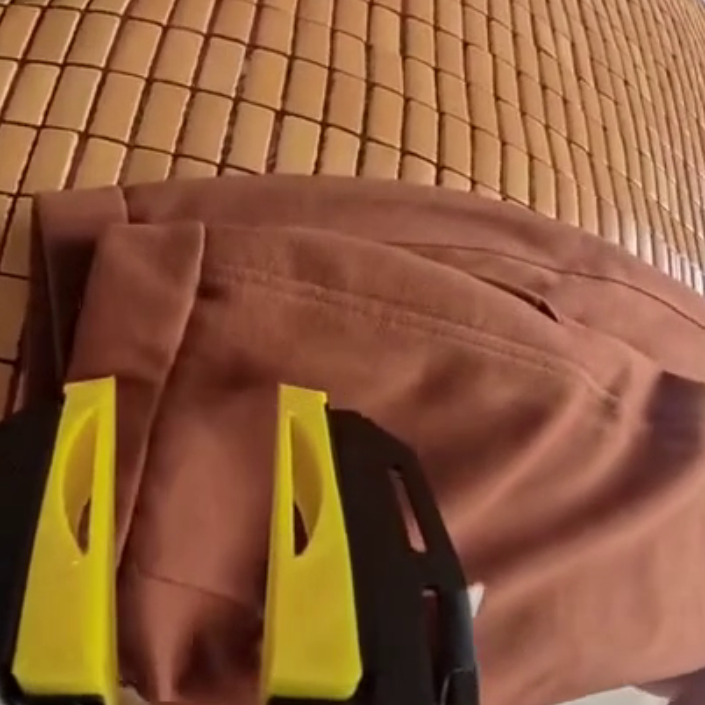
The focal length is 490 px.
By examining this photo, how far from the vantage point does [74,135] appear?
19.2 cm

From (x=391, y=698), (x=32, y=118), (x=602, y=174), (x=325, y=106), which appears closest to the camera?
(x=391, y=698)

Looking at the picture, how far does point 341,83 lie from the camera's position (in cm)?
25.4

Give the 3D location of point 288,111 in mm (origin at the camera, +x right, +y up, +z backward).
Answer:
(-27, 124, -238)

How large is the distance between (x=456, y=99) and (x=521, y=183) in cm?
6.4

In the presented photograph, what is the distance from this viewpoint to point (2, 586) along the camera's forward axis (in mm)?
55

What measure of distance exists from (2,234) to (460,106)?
0.267m

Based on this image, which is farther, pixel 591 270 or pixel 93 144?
pixel 591 270

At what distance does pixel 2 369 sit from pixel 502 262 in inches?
9.52

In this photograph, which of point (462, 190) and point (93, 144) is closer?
point (93, 144)

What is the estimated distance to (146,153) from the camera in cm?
20.5

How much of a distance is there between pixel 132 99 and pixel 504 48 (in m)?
0.264

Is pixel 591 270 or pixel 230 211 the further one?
pixel 591 270

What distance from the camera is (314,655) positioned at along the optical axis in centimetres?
6.2

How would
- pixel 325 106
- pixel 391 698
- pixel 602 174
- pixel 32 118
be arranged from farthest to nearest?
pixel 602 174 → pixel 325 106 → pixel 32 118 → pixel 391 698

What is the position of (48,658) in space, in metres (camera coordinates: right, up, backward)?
(-0.038, -0.042, -0.049)

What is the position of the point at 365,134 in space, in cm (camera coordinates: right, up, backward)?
(1.2, 11.6, -25.5)

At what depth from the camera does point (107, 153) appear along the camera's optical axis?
19.7 cm

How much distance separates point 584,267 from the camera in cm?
28.1

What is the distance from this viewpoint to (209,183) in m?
0.195

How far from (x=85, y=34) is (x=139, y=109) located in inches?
2.27

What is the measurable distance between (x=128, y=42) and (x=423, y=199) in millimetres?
168

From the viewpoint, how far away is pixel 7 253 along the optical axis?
0.577 feet
